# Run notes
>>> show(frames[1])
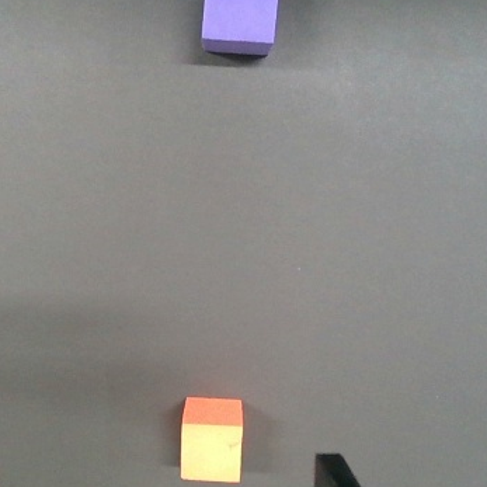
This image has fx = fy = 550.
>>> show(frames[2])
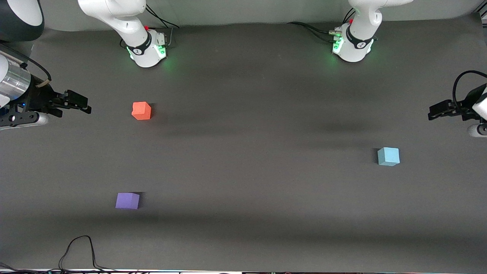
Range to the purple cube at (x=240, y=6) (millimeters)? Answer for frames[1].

The depth is 454 mm.

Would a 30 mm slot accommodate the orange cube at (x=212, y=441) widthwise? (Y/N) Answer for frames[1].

N

